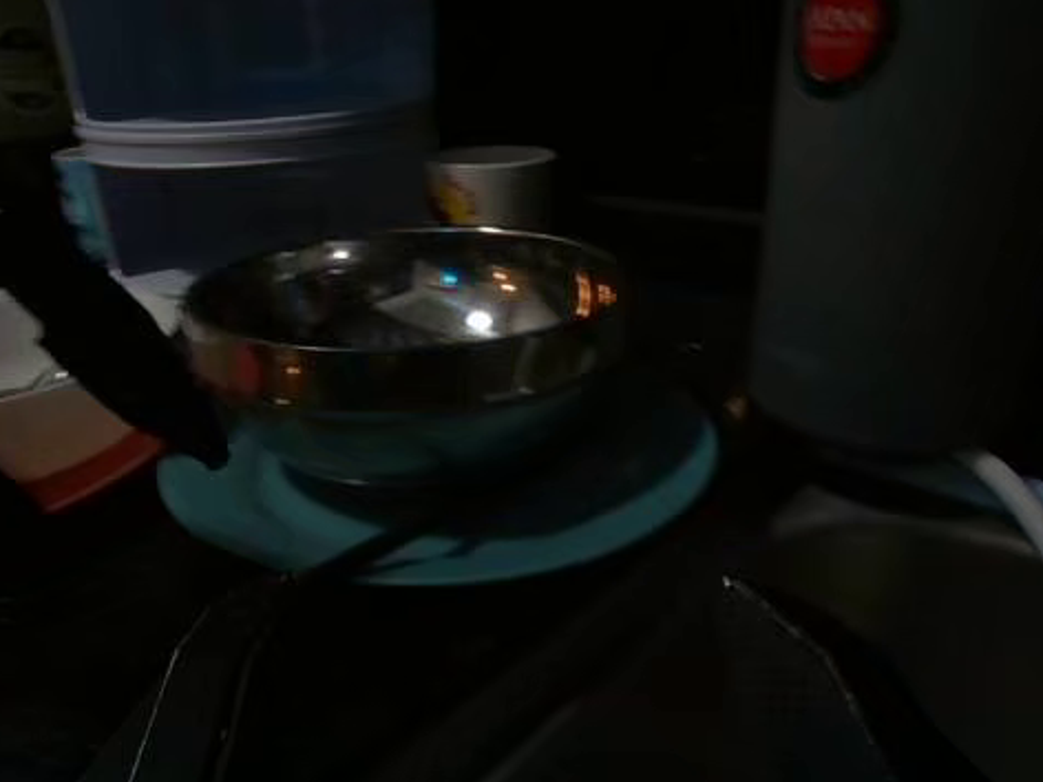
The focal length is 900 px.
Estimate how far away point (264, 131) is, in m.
0.514
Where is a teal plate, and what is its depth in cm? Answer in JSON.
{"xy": [644, 467], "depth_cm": 33.5}
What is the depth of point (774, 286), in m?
0.363
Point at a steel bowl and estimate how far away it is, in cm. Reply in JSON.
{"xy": [387, 389], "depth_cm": 27.9}
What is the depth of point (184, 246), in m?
0.553
